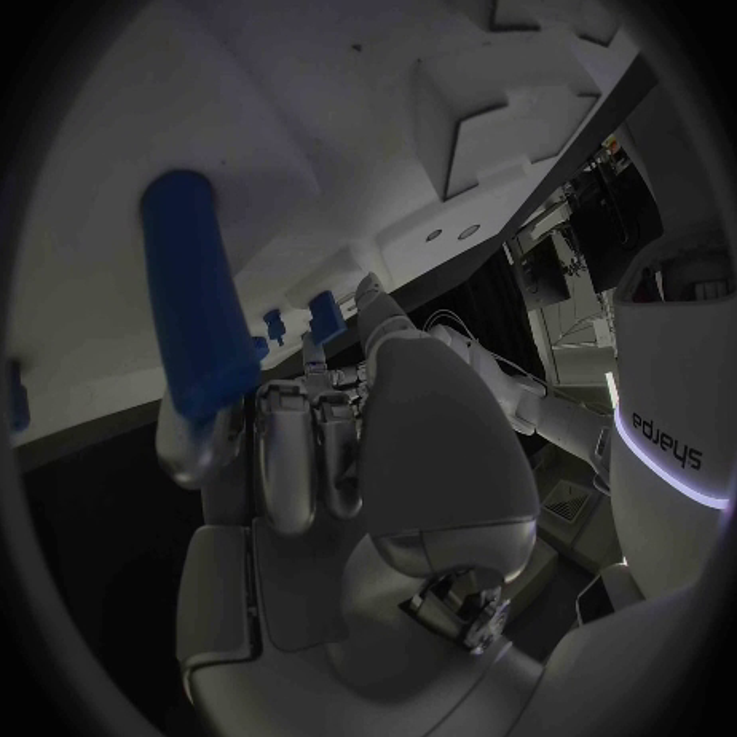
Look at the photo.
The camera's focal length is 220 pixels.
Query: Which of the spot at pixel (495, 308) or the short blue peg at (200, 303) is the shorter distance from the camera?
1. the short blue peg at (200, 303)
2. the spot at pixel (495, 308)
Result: 1. the short blue peg at (200, 303)
